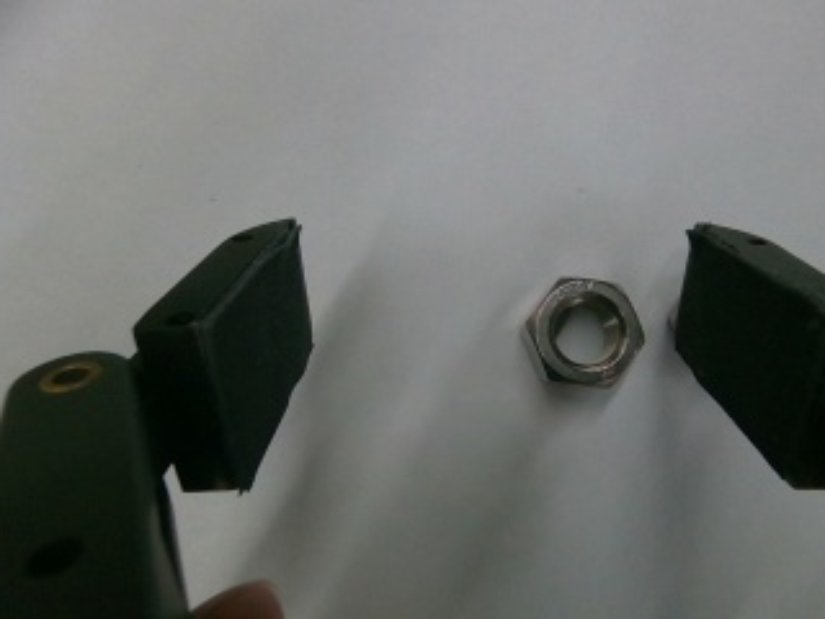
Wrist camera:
<question>How wide should I open the fingers to get around the small steel hex nut seen at (596, 295)?</question>
<answer>Approximately 0.9 inches.</answer>
